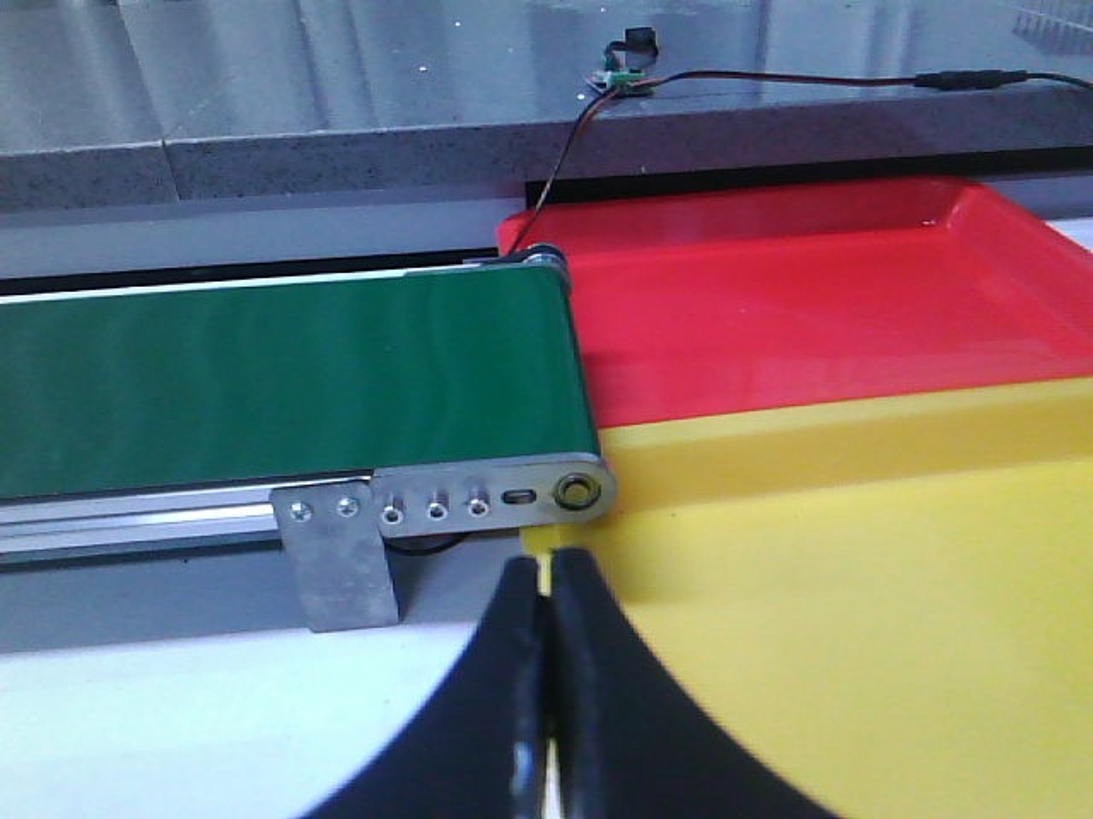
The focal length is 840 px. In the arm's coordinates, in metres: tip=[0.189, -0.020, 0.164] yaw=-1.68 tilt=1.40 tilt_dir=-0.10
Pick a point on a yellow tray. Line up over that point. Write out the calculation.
Yellow tray: at (859, 575)
Going straight down, the gripper lands: below the image
Offset right in the image: about 0.106 m
Offset up in the image: about 0.156 m
Image right, in the arm's axes = (cos(yaw), sin(yaw)) = (cos(-1.68), sin(-1.68)) = (-0.109, -0.994)
Image up, in the arm's axes = (-sin(yaw), cos(yaw)) = (0.994, -0.109)
Move = offset right * image right + offset up * image up = 0.106 * (-0.109, -0.994) + 0.156 * (0.994, -0.109) = (0.144, -0.122) m
Goal = tip + move = (0.189, -0.020) + (0.144, -0.122) = (0.333, -0.142) m
Length of the move = sqrt(0.144^2 + (-0.122)^2) = 0.189 m
Lined up before the move (within 0.02 m)? 0.189 >= 0.02, so no
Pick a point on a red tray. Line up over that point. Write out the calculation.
Red tray: at (803, 294)
Going straight down, the gripper lands: below the image
Offset right in the image: about 0.145 m
Offset up in the image: about 0.390 m
Image right, in the arm's axes = (cos(yaw), sin(yaw)) = (cos(-1.68), sin(-1.68)) = (-0.109, -0.994)
Image up, in the arm's axes = (-sin(yaw), cos(yaw)) = (0.994, -0.109)
Move = offset right * image right + offset up * image up = 0.145 * (-0.109, -0.994) + 0.390 * (0.994, -0.109) = (0.372, -0.187) m
Goal = tip + move = (0.189, -0.020) + (0.372, -0.187) = (0.561, -0.207) m
Length of the move = sqrt(0.372^2 + (-0.187)^2) = 0.416 m
Lined up before the move (within 0.02 m)? 0.416 >= 0.02, so no
